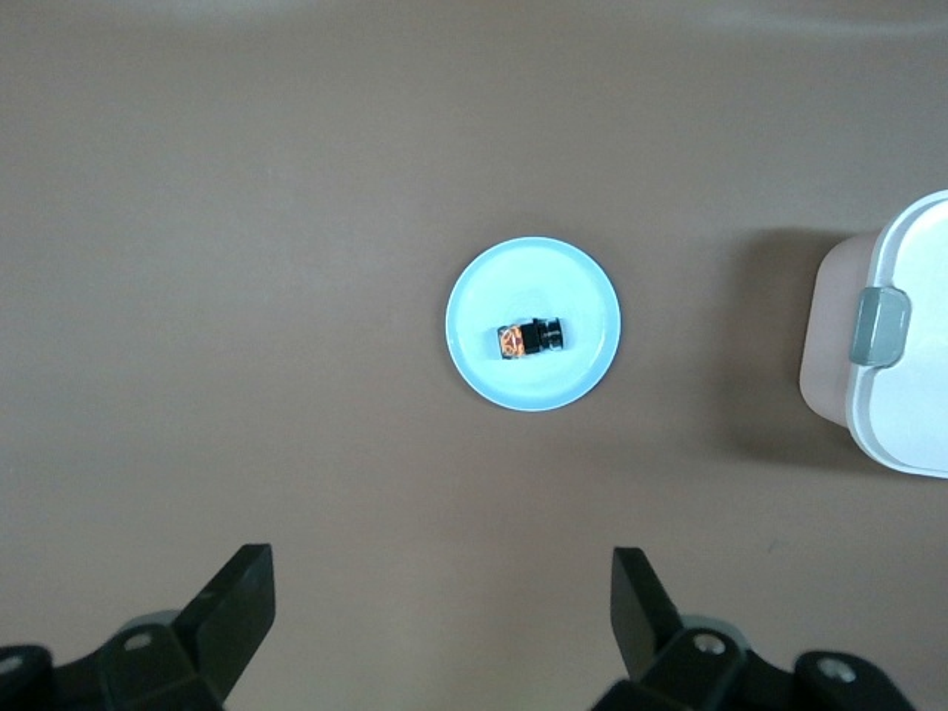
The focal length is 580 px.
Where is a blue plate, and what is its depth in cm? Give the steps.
Location: (528, 277)
Endpoints: (533, 237), (533, 411)
Size in pixels = 411 - 237 = 174 px
True size ≈ 18.5 cm
Depth = focal length · true size / size in pixels = 580 · 18.5 / 174 = 61.7 cm
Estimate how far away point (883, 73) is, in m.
0.593
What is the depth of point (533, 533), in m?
0.653
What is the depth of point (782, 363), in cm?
62.6
